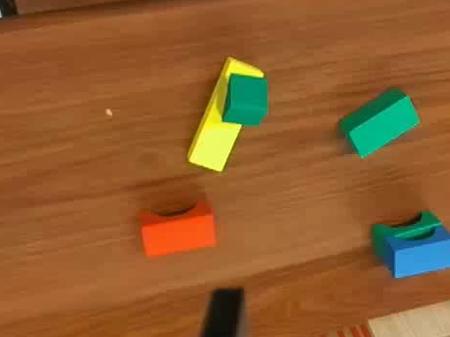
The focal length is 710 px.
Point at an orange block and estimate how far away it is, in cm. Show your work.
Pixel: (172, 232)
Edge pixels: (142, 235), (213, 222)
Apparent size = √((213 - 142)² + (235 - 222)²) = 72 px
Physical size ≈ 6.1 cm
Distance from the camera = focal length · physical size / apparent size = 710 · 6.1 / 72 = 60.2 cm
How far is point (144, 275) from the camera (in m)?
0.639
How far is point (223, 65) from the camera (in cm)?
57.0
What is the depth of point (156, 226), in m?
0.602
